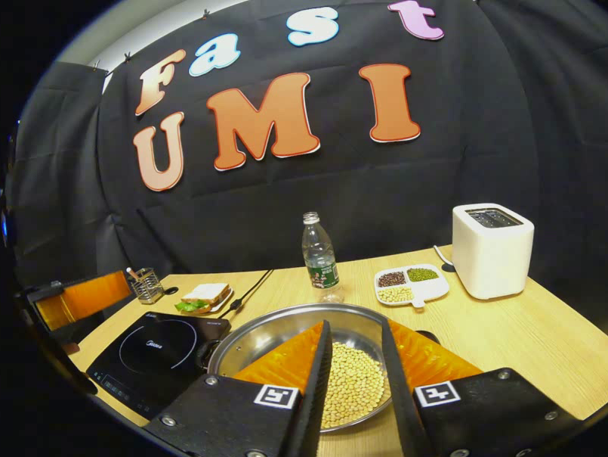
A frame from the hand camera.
Operator: Looking at this photo, what's the depth of the white toaster at <491, 250>? No need to be exact.
Robot: 12 inches.
Operator: I want the depth gap: how far behind pixel <217, 327> is pixel <532, 167>? No need to be exact.
Robot: 6 inches.
Operator: Could you estimate how far the plate at <223, 304> is from the camera? No need to be exact.
Robot: 22 inches.
Operator: Along the viewing direction, how far away is pixel <276, 276>? No need to be exact.
Robot: 28 inches.
Operator: Estimate the distance from the camera to pixel <192, 237>. No need to be exact.
Robot: 33 inches.
